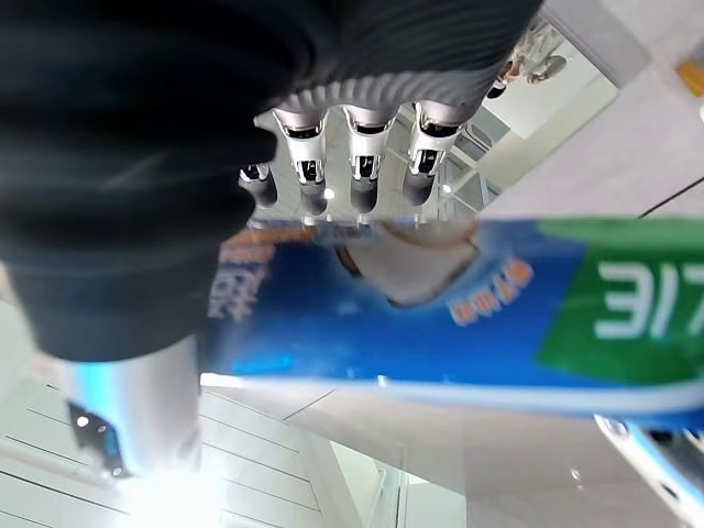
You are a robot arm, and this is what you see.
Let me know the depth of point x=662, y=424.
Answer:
101 millimetres.
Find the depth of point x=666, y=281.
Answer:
104 millimetres.
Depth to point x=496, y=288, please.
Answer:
116 millimetres.
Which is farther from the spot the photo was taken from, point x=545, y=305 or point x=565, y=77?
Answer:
Point x=565, y=77.
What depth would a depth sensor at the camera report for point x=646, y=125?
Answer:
484 millimetres.
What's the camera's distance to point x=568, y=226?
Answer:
126 millimetres.
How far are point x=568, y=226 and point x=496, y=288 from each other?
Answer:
39 millimetres.
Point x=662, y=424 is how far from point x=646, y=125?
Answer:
580 millimetres.
